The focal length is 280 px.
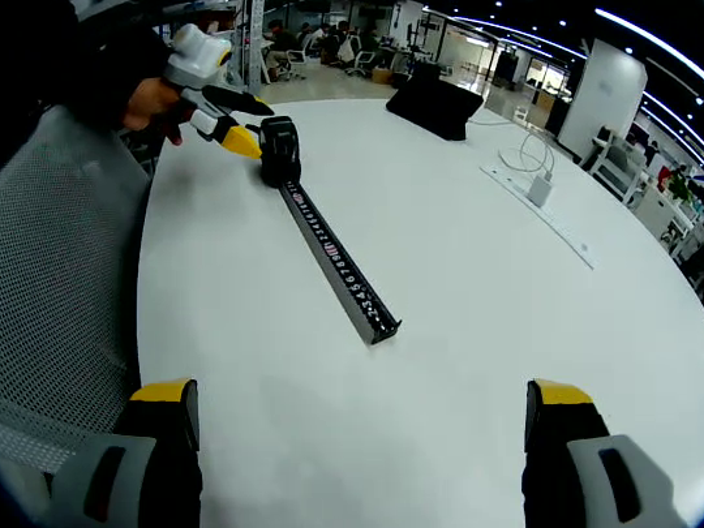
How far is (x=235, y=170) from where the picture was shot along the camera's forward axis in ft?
1.252

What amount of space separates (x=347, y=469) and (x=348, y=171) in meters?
0.379

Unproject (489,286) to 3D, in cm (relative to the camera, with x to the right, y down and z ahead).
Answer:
(15.2, 2.5, 28.0)

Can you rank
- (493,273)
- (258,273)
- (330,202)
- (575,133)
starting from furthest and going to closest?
(575,133), (330,202), (493,273), (258,273)

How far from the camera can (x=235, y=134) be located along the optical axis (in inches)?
10.84

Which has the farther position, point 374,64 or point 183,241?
point 374,64

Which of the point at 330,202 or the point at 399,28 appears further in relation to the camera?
the point at 399,28

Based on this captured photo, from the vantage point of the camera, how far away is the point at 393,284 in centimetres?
26.7

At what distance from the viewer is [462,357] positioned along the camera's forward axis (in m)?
0.220

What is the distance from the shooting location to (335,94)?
3228 mm

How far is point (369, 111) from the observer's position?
24.94 inches

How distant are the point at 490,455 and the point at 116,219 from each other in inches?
18.54

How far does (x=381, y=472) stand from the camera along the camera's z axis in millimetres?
153

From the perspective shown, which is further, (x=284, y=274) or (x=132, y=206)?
(x=132, y=206)

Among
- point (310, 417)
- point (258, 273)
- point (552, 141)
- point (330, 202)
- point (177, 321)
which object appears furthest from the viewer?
point (552, 141)

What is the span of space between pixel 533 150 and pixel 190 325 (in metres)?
0.928

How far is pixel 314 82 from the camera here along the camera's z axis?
368.7cm

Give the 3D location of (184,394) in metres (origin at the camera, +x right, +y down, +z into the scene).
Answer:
(-0.066, 0.052, 0.086)

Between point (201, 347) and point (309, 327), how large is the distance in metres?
0.095

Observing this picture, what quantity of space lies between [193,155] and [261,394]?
42.7 centimetres

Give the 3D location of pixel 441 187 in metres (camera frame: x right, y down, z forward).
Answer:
(0.140, -0.120, 0.406)

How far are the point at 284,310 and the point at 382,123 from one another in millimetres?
516

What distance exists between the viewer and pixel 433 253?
0.304 metres
